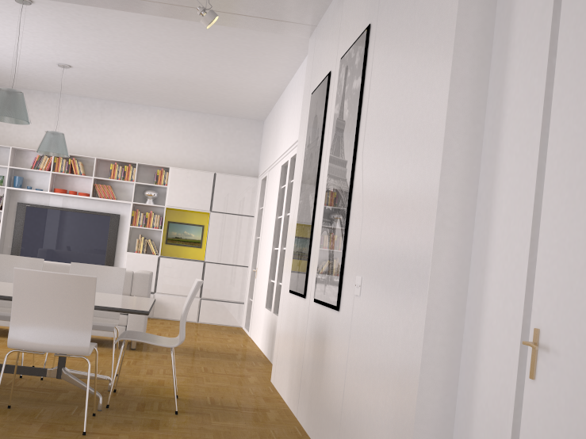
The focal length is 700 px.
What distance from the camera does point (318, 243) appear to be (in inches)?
204

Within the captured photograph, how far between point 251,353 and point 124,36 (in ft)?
13.2

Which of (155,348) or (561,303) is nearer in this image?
(561,303)

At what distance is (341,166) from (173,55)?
4.61 m

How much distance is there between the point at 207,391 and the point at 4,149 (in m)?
7.28

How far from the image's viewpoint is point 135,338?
4851 millimetres

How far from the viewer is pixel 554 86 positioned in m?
2.34

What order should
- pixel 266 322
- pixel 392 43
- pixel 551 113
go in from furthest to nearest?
pixel 266 322 → pixel 392 43 → pixel 551 113

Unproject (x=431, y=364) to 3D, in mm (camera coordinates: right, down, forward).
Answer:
(551, 580, 2830)

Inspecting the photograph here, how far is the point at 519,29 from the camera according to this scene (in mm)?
2703

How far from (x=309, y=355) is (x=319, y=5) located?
9.65 feet

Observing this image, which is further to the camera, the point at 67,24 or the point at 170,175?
the point at 170,175

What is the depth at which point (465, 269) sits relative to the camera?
9.42ft

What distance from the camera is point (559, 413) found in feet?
6.80

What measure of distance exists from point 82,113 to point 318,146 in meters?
7.15

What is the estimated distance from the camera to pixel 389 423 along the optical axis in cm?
310

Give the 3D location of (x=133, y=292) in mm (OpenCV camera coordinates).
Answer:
(-1720, 783, 7495)

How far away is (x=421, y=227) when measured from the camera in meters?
3.01

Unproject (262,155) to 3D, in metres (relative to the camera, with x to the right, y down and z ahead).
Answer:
(-0.52, -1.06, 11.72)

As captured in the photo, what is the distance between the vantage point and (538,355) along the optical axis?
7.32ft

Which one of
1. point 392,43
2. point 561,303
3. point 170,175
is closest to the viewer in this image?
point 561,303

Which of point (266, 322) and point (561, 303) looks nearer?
point (561, 303)

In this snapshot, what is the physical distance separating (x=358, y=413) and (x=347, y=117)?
1950 millimetres
